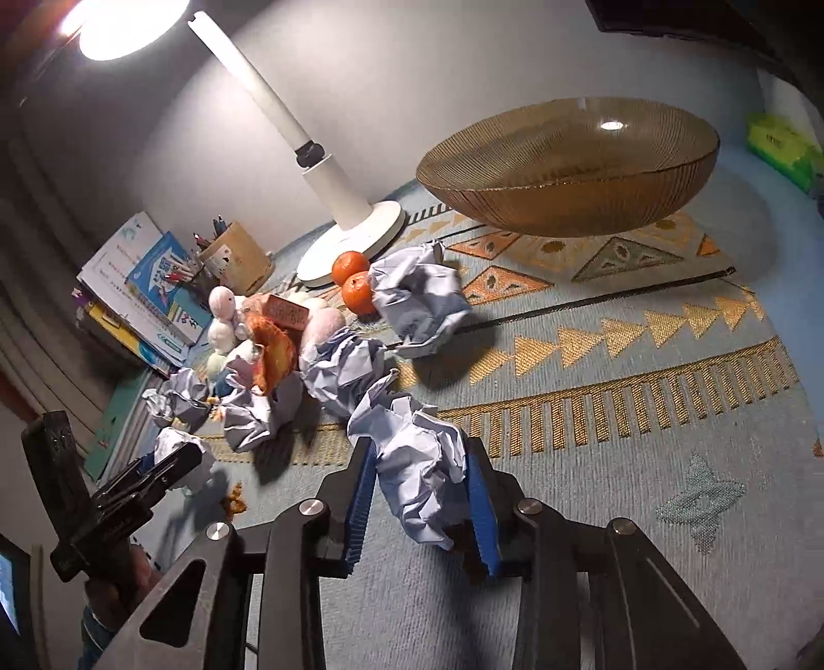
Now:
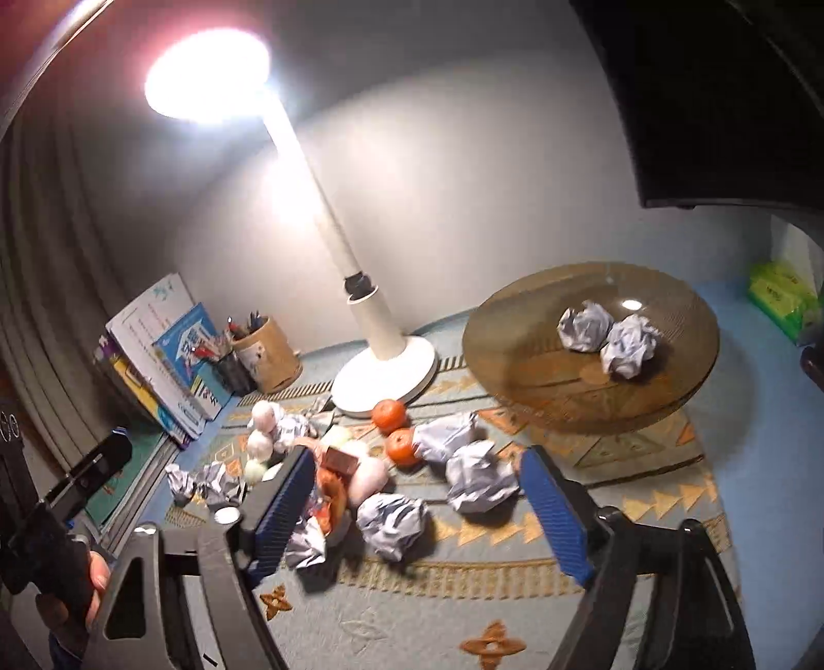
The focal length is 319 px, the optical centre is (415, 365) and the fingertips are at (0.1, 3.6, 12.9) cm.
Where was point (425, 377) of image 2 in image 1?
[391, 229]
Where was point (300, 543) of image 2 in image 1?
[240, 415]
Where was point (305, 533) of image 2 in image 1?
[251, 406]
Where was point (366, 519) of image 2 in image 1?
[306, 364]
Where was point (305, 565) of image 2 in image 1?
[247, 442]
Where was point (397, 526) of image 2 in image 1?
[342, 367]
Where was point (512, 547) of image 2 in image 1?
[499, 382]
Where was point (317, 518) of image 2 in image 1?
[255, 377]
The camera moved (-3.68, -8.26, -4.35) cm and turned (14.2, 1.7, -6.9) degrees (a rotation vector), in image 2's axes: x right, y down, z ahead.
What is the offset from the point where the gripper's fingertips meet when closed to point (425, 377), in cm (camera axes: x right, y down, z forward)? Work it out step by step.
In image 1: (391, 229)
Lens distortion: too large to triangulate
Depth: about 39.7 cm
Right of the camera = (x - centre x) * depth / focal length = (425 - 415) * 39.7 / 319 = 1.2 cm
Down from the camera = (y - centre y) * depth / focal length = (377 - 365) * 39.7 / 319 = 1.5 cm
From the fingertips = (right, down, depth) - fingertips = (1.2, 1.5, 39.7) - (0.1, 3.6, 12.9) = (1.1, -2.1, 26.8) cm
If I closed now, would that point be between the fingertips? no
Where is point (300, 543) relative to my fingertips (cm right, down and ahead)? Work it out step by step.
In image 1: (240, 415)
Lens distortion: significant, but it mostly cancels in the depth
Corrected for the turn = (240, 415) rotated by (-14.2, -1.7, 6.9) degrees = (205, 478)
Parallax in x = 205 - 300 = -95 px
Pixels from centre = 205 - 415 = -210 px
Depth = (focal length * move right - pixels from centre * move ahead) / parallax = (319 * (-3.68) - (-210) * (-4.35)) / (-95) = (-1173.92 - 913.5) / (-95) = -2087.42 / (-95) = 22.0 cm
Right of the camera: about -9.5 cm
Down from the camera: about 14.7 cm
From the fingertips = (right, down, depth) - fingertips = (-9.5, 14.7, 22.0) - (0.1, 3.6, 12.9) = (-9.6, 11.1, 9.1) cm
If I closed now, would that point be between the fingertips? no
